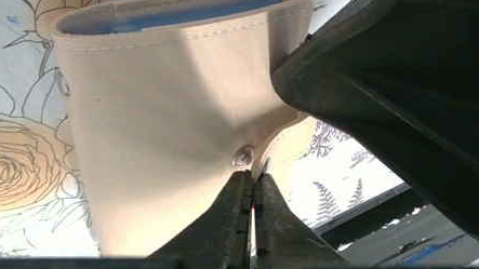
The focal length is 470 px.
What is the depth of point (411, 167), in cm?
11.9
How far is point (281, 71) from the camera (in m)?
0.14
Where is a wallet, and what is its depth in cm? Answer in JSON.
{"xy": [181, 118], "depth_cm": 12.9}
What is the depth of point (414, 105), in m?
0.10
